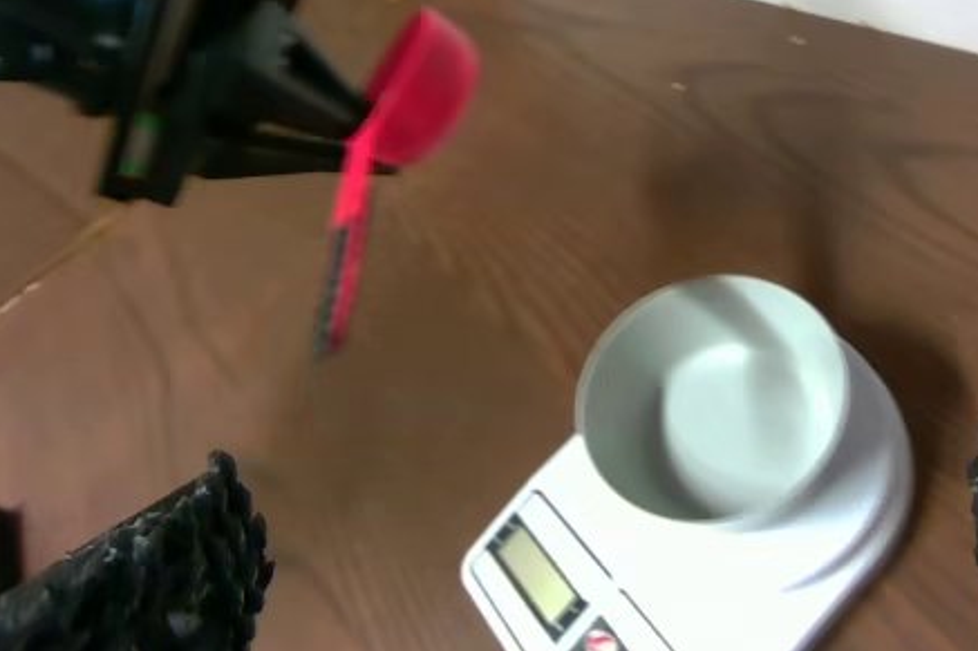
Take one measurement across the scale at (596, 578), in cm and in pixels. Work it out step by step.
Physical span ~ 21.9 cm
Edges: (483, 615), (912, 466)
Apparent span = sqrt((912 - 483)**2 + (615 - 466)**2) = 454 px
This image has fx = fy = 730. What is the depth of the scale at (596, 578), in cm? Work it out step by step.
Distance from the camera = focal length * physical span / apparent span = 730 * 21.9 / 454 = 35.2 cm
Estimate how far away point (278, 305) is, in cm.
62.3
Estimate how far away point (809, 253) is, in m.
0.44
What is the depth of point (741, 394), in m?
0.35
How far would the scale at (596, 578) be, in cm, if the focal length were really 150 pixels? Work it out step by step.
Distance from the camera = focal length * physical span / apparent span = 150 * 21.9 / 454 = 7.2 cm
